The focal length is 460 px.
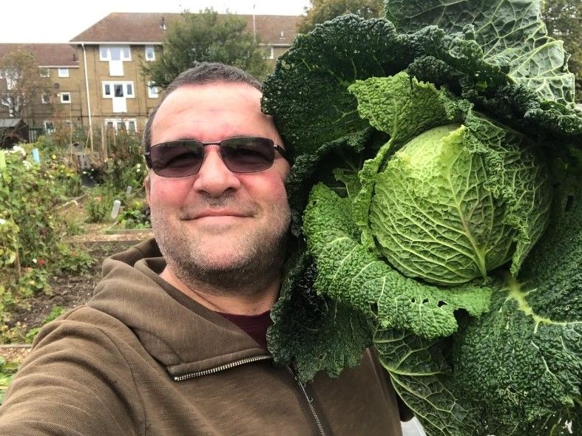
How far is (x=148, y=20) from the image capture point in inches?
1438

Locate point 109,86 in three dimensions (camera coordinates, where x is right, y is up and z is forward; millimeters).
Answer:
(-14716, 10662, 37314)

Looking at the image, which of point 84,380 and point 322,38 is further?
point 322,38

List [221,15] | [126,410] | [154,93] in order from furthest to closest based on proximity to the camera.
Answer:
1. [154,93]
2. [221,15]
3. [126,410]

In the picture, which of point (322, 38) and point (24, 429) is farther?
point (322, 38)

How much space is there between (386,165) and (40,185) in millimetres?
6598

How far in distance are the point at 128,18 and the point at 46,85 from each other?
8.31 metres

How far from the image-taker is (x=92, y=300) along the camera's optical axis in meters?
1.64

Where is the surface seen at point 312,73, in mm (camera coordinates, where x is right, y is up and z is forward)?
(80, 542, 1722)

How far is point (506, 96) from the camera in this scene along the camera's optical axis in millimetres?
1361

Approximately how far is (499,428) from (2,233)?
631 cm

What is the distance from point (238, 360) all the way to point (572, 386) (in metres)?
1.00

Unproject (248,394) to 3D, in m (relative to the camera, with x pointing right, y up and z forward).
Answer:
(-0.15, -0.61, 1.57)

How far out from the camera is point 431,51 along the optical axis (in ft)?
4.82

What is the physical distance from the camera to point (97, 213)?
10.3 metres

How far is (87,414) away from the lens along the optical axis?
4.07 ft

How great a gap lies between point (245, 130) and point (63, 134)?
1629 cm

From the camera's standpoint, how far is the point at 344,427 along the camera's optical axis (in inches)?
68.3

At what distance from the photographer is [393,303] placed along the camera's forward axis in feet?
4.61

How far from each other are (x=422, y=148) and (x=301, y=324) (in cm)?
77

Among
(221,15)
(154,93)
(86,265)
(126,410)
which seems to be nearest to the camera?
(126,410)

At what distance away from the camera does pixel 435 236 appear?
4.99ft

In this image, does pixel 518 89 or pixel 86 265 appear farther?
pixel 86 265
